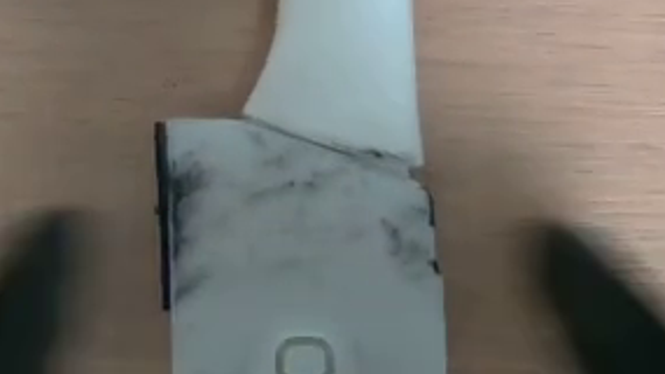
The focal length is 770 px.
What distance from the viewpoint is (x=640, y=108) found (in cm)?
16.7

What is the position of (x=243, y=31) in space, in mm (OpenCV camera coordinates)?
(-19, -32, 162)

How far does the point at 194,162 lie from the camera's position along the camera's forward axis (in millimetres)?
128

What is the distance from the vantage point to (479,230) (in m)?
0.157

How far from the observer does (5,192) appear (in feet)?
0.485

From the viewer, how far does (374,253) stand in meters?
0.128

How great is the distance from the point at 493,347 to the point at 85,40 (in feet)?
0.341

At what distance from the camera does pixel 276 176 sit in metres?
0.129

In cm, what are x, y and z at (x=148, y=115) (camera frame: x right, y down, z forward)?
(-3.8, -1.5, 15.6)

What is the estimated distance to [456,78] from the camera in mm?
166

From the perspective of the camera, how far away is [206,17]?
0.531 feet

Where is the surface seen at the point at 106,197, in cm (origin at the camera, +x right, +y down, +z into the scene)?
(-4.6, 0.2, 15.0)

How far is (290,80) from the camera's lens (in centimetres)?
13.6

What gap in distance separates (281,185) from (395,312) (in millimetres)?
28

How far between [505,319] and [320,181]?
0.165 ft

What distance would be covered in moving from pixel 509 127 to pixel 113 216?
0.273 feet
